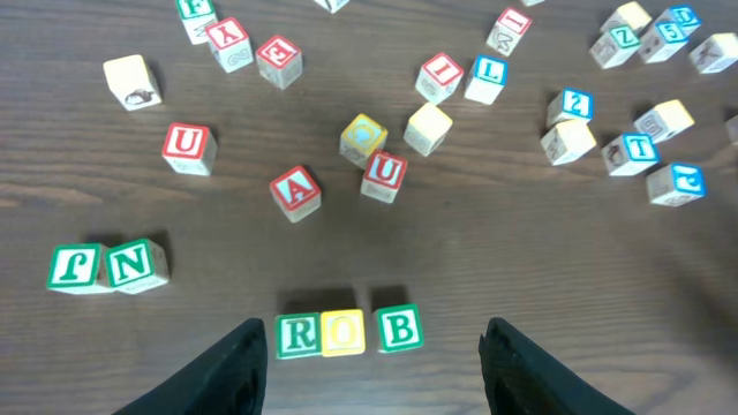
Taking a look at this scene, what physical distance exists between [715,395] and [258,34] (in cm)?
52.1

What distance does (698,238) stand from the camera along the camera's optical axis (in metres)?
0.358

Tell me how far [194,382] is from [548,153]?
0.372m

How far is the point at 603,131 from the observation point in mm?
389

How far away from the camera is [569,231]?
34.3cm

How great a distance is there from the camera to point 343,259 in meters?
0.308

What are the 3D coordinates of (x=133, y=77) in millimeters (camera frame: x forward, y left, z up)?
(306, 197, 108)

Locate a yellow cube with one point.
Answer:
[363, 136]

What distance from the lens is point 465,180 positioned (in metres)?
0.347

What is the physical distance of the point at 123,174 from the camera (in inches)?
12.17

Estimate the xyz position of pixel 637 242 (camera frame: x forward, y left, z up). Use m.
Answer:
(0.347, -0.248, -0.032)

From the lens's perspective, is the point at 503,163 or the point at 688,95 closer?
the point at 503,163

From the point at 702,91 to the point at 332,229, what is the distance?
45.8cm

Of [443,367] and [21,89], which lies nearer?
[443,367]

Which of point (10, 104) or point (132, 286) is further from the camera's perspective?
point (10, 104)

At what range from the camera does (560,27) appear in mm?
436

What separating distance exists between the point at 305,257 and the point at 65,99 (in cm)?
25.5

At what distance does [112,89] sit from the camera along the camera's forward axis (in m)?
0.303
